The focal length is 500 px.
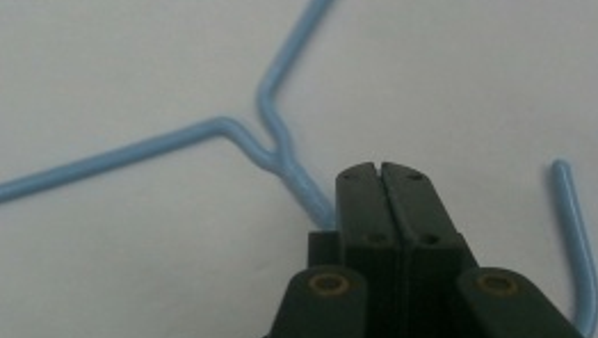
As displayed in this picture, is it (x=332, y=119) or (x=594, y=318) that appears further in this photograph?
(x=332, y=119)

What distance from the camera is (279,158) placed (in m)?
0.135

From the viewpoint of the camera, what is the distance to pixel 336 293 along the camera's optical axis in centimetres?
6.8

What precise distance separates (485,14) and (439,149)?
0.042 m

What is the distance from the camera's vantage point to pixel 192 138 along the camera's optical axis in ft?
0.464

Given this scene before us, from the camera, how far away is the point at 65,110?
5.97 inches

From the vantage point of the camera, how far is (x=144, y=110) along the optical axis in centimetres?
14.7

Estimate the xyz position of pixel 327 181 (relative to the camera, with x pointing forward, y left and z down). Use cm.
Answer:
(13.1, -0.8, 0.3)

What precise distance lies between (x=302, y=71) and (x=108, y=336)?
87mm

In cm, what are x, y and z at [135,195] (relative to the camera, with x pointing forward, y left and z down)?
(14.0, 4.5, 0.7)

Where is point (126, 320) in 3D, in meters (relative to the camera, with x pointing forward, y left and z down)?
(0.129, 0.044, 0.039)

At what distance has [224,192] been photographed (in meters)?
0.135

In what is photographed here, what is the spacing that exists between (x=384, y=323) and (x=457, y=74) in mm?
82

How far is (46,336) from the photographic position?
0.132 metres

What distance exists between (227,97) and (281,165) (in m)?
0.027

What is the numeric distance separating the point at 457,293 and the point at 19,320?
11.9cm

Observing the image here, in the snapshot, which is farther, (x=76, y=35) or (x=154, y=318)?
(x=76, y=35)

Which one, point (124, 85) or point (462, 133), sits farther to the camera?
point (124, 85)

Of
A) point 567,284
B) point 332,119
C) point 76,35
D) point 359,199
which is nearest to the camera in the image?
point 359,199

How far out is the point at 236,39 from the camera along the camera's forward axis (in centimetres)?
14.9

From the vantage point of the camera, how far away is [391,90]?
0.136 meters

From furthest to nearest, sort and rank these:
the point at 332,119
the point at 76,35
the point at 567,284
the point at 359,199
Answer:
the point at 76,35 > the point at 332,119 > the point at 567,284 > the point at 359,199

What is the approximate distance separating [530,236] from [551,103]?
0.036 metres
